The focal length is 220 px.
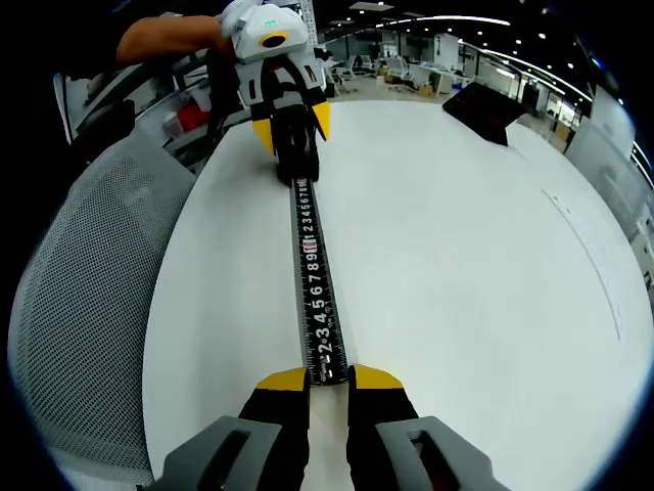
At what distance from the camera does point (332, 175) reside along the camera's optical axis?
253mm

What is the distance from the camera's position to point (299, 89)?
194mm

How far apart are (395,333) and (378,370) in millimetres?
52

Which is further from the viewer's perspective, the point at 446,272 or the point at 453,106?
the point at 453,106

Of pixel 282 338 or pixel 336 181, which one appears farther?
pixel 336 181

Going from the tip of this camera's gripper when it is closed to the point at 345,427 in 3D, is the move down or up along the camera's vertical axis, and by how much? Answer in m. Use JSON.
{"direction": "down", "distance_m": 0.042}

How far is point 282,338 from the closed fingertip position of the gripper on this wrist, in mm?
44

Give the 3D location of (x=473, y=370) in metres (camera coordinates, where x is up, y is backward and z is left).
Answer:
(-0.079, -0.116, -0.103)

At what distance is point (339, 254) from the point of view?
183mm

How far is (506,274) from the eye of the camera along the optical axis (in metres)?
0.153

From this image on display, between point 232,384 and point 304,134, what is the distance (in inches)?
9.92

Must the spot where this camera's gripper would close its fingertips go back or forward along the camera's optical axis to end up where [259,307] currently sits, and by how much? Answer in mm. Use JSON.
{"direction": "forward", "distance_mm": 36}

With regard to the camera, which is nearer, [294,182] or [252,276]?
[252,276]

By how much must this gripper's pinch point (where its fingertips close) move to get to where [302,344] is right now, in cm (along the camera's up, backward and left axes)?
(0.3, -1.7, 2.3)

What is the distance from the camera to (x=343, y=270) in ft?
0.569

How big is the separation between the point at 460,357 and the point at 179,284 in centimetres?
25.7

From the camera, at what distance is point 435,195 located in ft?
0.708

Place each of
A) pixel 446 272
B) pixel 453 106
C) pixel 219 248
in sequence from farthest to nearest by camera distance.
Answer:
1. pixel 453 106
2. pixel 219 248
3. pixel 446 272

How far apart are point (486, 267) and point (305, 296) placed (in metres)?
0.162

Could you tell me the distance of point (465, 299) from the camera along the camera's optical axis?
14.8 centimetres

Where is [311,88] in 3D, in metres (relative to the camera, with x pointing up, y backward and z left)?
(0.196, -0.190, 0.021)

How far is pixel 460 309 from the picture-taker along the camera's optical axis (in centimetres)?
14.4

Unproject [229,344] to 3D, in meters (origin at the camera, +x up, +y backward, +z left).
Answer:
(-0.064, -0.145, 0.077)

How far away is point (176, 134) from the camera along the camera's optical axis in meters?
0.881

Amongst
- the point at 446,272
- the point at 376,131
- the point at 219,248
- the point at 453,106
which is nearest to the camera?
the point at 446,272

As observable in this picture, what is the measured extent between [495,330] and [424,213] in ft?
0.433

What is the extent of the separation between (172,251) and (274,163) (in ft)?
0.622
